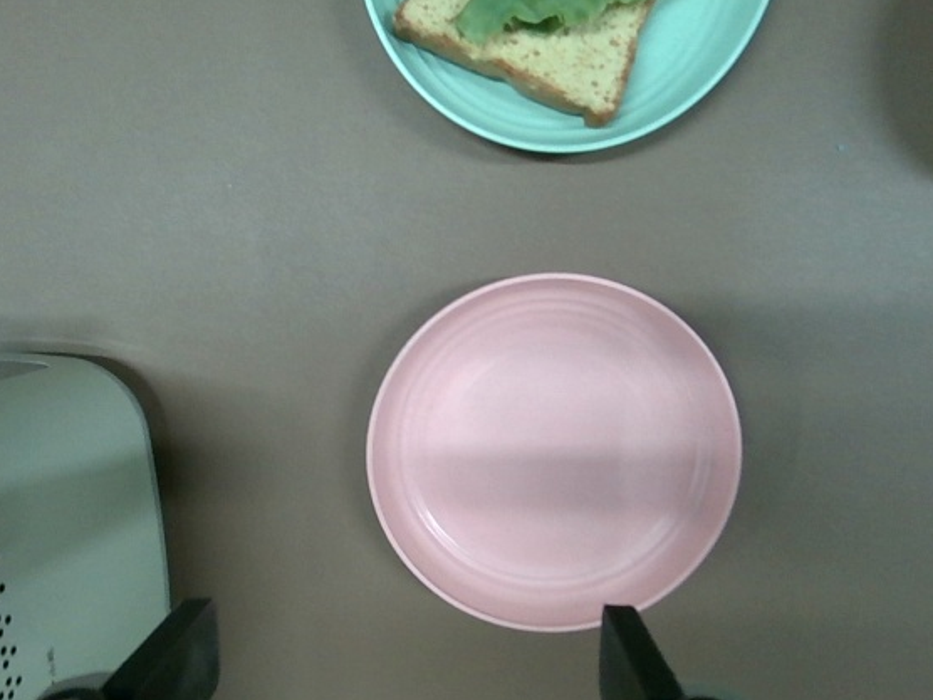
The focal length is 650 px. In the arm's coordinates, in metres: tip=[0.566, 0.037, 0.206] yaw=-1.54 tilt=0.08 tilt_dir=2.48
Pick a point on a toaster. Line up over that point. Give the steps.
Toaster: at (27, 521)
Spot straight below the gripper: (451, 448)
Offset right in the image: about -0.167 m
Offset up in the image: about -0.001 m
Image right, in the arm's axes = (cos(yaw), sin(yaw)) = (cos(-1.54), sin(-1.54)) = (0.031, -1.000)
Image up, in the arm's axes = (-sin(yaw), cos(yaw)) = (1.000, 0.031)
Move = offset right * image right + offset up * image up = -0.167 * (0.031, -1.000) + (-0.001) * (1.000, 0.031) = (-0.006, 0.167) m
Target = tip + move = (0.566, 0.037) + (-0.006, 0.167) = (0.560, 0.204) m
Distance to move = sqrt((-0.006)^2 + 0.167^2) = 0.167 m
Lined up before the move (within 0.02 m)? 0.167 >= 0.02, so no
